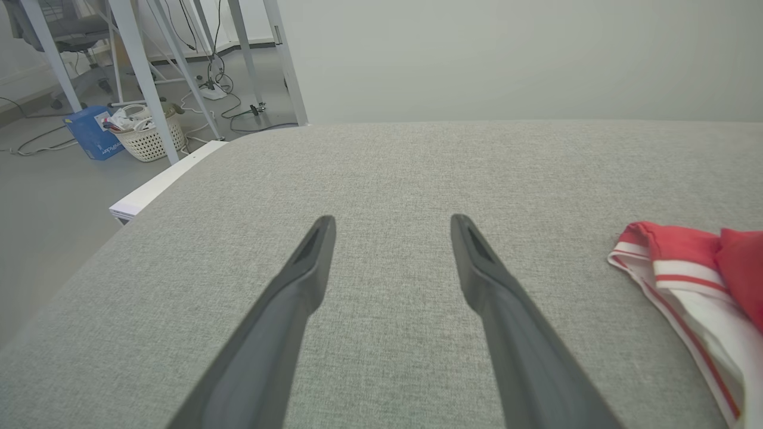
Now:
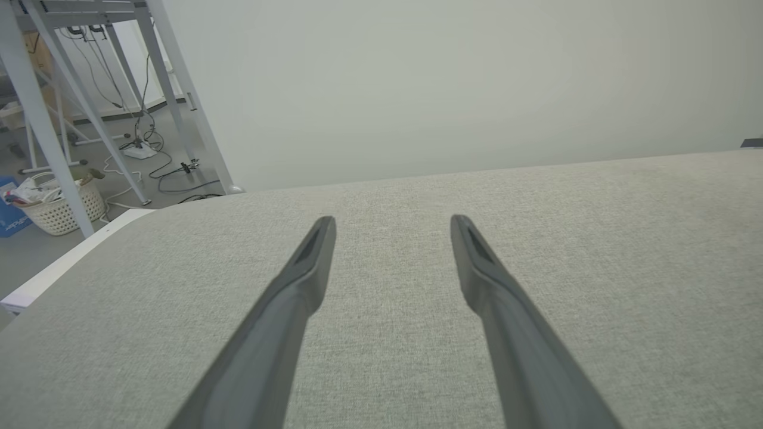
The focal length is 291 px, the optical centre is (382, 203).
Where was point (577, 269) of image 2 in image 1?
[687, 212]
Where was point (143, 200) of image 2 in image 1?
[218, 136]
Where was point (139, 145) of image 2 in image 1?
[212, 87]
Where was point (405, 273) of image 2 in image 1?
[504, 198]
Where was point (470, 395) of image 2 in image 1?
[576, 300]
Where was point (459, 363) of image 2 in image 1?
[564, 274]
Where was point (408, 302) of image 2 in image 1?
[509, 221]
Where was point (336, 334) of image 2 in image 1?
[441, 239]
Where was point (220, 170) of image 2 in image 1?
[298, 107]
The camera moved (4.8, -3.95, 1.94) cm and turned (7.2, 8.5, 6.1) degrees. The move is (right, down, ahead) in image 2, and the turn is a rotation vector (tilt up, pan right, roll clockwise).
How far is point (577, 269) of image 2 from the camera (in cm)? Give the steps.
Same point in image 1: (687, 212)
Lens distortion: too large to triangulate
Depth ~ 22.6 cm
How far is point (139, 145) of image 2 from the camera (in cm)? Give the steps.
Same point in image 1: (212, 87)
Lens distortion: small
Corrected for the turn = (212, 87) rotated by (-7.2, -8.5, -6.1) degrees = (146, 140)
Shift in x = 146 - 139 = 7 px, too small to triangulate
Depth ~ 173.0 cm
